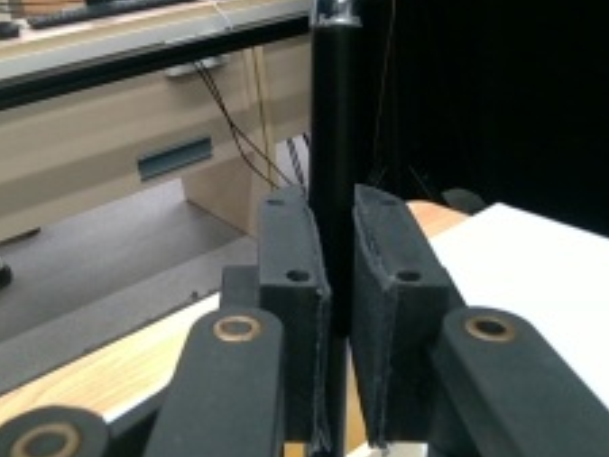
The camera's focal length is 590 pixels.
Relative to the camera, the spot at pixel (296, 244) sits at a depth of 0.09 metres.
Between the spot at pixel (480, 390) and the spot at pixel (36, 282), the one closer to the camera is the spot at pixel (480, 390).
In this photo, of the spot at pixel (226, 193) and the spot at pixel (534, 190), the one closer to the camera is the spot at pixel (534, 190).
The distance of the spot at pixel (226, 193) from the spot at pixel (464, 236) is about 1.49 metres.
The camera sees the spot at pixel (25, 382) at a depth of 1.39 metres.
